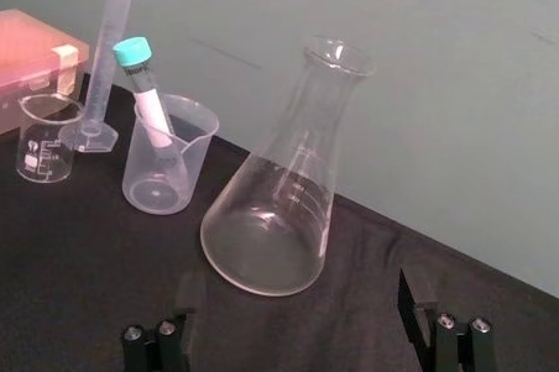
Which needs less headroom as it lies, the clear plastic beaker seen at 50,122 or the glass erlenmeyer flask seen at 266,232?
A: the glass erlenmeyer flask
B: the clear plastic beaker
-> B
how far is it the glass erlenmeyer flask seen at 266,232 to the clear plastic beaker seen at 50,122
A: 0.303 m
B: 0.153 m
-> B
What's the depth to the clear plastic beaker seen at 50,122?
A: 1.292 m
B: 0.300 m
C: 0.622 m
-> B
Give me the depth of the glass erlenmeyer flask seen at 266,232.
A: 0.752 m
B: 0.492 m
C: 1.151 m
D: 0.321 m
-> D
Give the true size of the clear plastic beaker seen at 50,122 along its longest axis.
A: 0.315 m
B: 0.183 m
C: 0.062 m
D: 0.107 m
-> C
